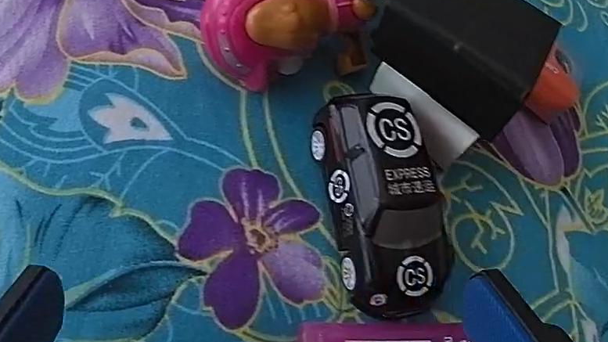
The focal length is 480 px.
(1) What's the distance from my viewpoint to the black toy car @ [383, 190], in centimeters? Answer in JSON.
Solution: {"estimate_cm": 12.8}
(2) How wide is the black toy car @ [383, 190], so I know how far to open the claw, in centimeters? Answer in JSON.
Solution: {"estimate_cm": 3.3}
